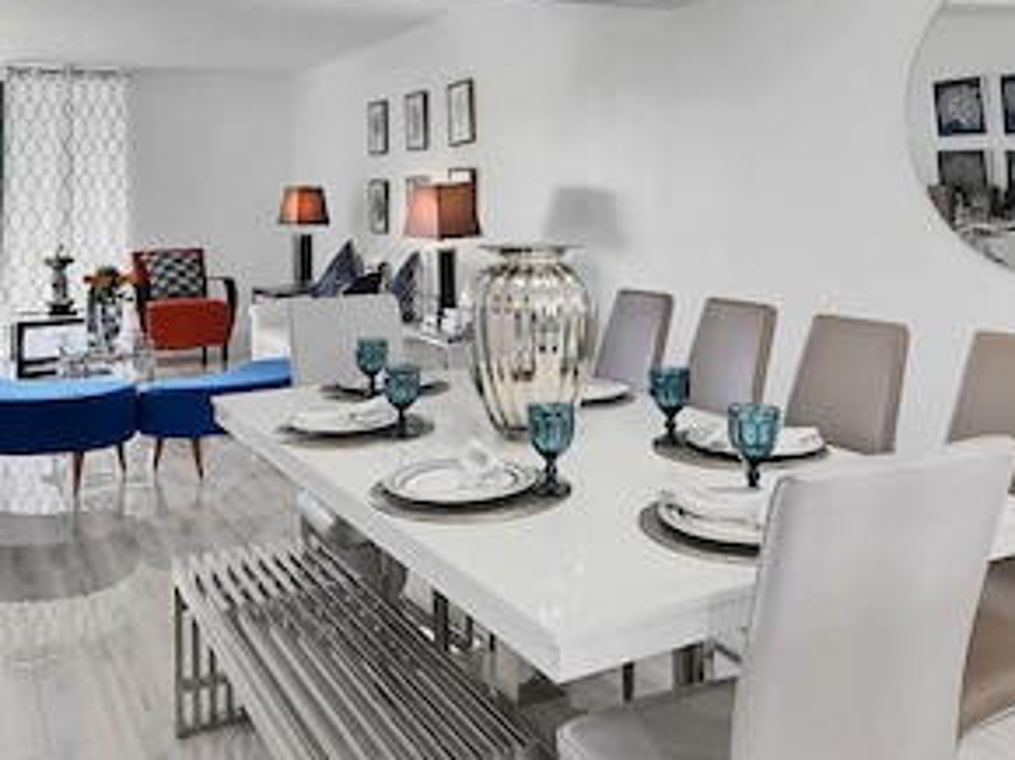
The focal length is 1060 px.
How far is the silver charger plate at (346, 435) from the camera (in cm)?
227.7
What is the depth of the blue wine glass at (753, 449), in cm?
180.8
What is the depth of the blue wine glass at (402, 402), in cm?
226.0
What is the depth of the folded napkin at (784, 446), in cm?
216.8
